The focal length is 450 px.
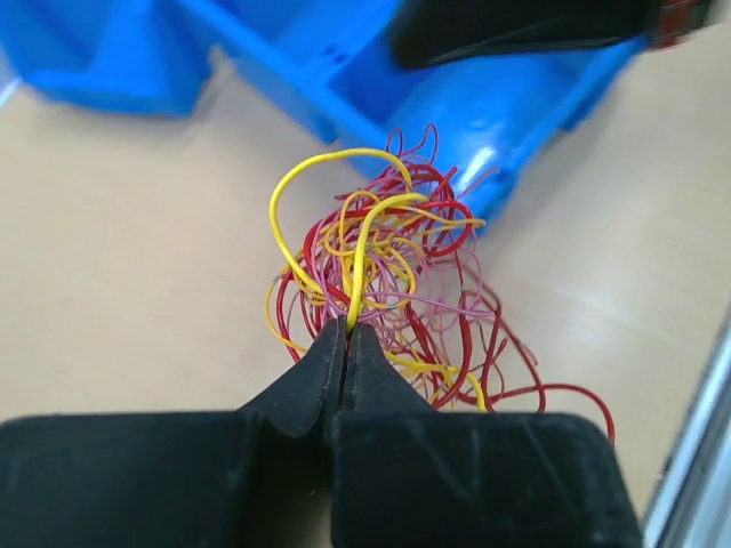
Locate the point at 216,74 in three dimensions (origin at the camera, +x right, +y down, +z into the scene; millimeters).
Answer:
(-154, -208, 449)

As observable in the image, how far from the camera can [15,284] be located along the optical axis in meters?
0.41

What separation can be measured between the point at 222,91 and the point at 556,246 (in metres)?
0.35

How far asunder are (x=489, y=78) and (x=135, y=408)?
0.44 m

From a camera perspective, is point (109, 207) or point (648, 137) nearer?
point (648, 137)

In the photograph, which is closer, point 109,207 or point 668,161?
point 668,161

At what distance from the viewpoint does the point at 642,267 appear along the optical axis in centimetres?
37.0

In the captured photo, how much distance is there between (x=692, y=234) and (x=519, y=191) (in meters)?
0.15

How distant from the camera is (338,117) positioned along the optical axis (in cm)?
30.2

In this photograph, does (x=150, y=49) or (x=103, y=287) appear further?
(x=103, y=287)

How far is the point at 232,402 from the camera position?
1.221 feet

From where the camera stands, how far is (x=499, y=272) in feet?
1.24

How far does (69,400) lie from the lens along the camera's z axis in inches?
15.11

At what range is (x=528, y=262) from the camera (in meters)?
0.38

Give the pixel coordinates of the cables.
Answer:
(390, 251)

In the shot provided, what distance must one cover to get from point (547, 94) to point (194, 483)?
45.9 cm

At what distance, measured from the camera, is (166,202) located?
1.380 ft

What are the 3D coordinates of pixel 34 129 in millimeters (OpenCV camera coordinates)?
(-342, -155, 453)
